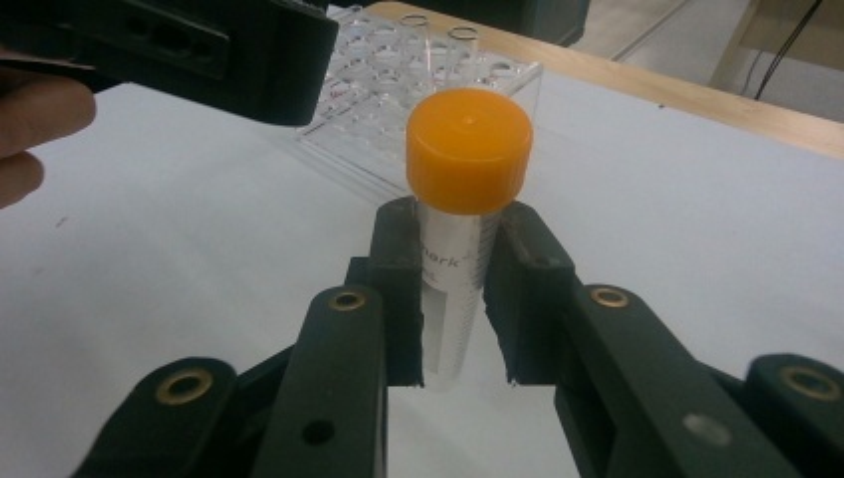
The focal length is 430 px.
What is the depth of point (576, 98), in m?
0.363
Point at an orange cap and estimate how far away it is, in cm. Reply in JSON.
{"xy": [470, 132], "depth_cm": 6.0}
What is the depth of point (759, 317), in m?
0.216
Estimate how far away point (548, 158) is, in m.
0.309
